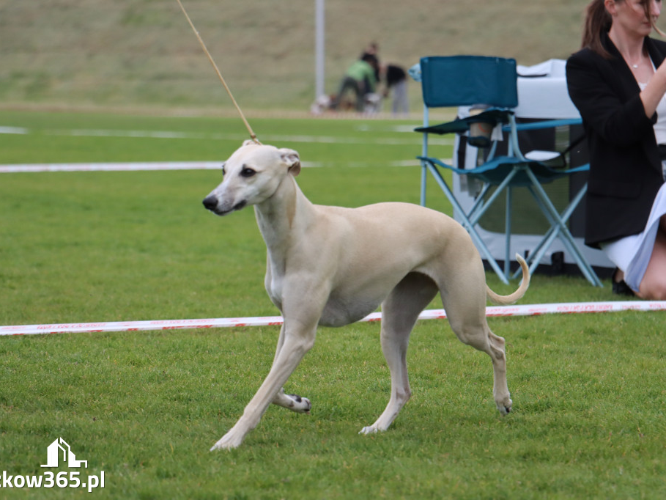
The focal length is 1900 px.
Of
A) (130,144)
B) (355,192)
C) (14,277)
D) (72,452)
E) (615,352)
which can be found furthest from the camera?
(130,144)

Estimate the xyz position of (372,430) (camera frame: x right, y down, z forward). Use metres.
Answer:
(0.16, 0.73, 7.69)

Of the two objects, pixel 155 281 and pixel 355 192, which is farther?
pixel 355 192

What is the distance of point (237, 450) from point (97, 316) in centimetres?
518

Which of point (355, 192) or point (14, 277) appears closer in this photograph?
point (14, 277)

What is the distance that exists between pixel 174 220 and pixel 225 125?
116 feet

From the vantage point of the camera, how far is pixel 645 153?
12.2 meters

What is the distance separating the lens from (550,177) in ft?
44.9

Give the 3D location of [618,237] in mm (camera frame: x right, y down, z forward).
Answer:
(1886, -85, 12530)

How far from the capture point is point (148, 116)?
224ft

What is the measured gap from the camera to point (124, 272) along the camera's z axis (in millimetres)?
14996

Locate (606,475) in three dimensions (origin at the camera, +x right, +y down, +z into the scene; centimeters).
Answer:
(96, 79, 664)

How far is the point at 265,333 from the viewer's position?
11.0m

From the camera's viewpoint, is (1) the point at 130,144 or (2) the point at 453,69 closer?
(2) the point at 453,69

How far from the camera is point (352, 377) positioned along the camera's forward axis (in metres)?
9.36

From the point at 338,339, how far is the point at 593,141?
2658 mm

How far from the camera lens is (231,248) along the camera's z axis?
1767cm

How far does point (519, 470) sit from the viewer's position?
22.3 ft

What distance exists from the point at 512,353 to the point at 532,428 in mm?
2485

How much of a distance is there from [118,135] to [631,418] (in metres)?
38.8

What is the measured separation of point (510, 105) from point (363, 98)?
62.6 metres

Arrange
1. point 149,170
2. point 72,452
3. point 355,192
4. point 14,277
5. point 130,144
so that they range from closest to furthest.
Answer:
point 72,452 < point 14,277 < point 355,192 < point 149,170 < point 130,144

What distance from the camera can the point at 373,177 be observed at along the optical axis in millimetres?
29177
